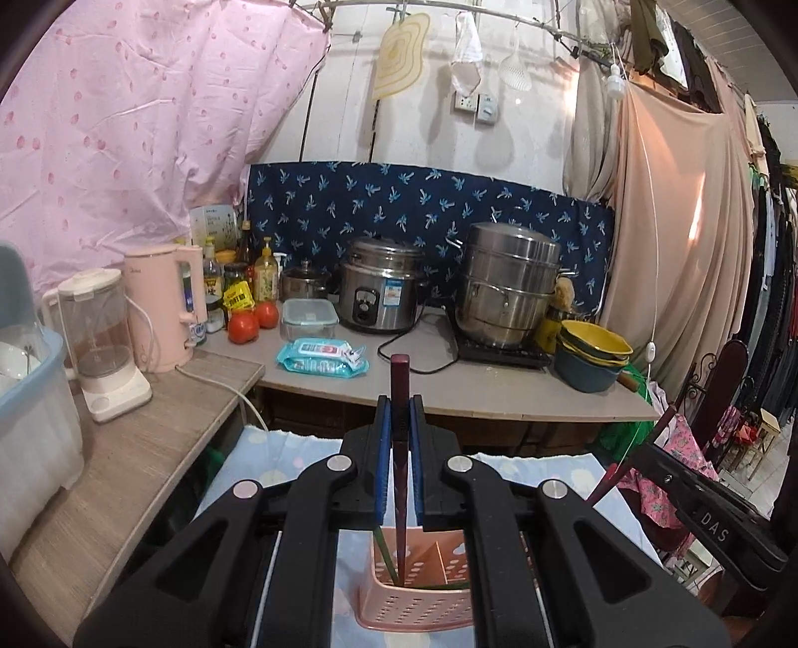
(1) Considering only the rice cooker and the pink kettle, is the pink kettle in the foreground or the background?
A. the foreground
B. the background
Solution: A. the foreground
(2) If a background remover erased everything farther away than the nearer of the rice cooker and the pink kettle, would the rice cooker be erased?
A. no
B. yes
Solution: B. yes
(3) From the camera's view, which side of the rice cooker should I push, right or left, to slide it toward the pink kettle?
A. right
B. left
Solution: A. right
(4) Which direction, right or left in the image, do you nudge the rice cooker to move it farther from the pink kettle?
A. left
B. right
Solution: B. right
